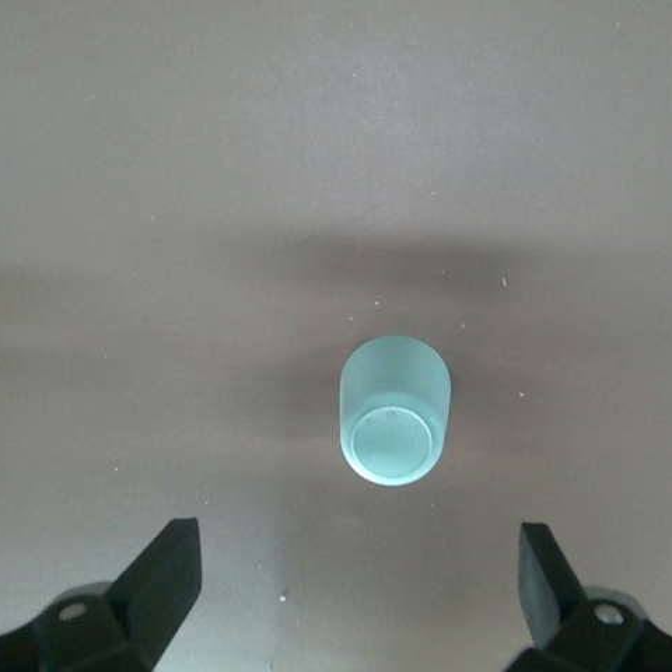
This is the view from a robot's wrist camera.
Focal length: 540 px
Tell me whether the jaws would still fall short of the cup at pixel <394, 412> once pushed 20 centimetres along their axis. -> no
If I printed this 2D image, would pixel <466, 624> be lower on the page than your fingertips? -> yes
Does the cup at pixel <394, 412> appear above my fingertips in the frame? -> yes
